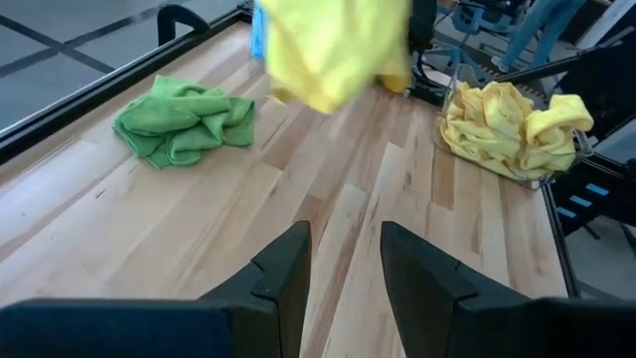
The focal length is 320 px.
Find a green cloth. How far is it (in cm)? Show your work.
Location: (184, 119)
Endpoints: (122, 112), (250, 144)
Size in the image = sqrt((250 - 122)**2 + (144 - 112)**2) = 132 px
Actual size ~ 16.8 cm
Distance from the camera = focal length * actual size / size in the image = 320 * 16.8 / 132 = 40.7 cm
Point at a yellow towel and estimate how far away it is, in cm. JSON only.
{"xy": [336, 39], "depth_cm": 28.7}
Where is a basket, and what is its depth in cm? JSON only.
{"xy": [511, 157], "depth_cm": 58.9}
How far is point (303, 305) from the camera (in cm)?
9.1
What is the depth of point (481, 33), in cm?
317.7
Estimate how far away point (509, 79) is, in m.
0.641
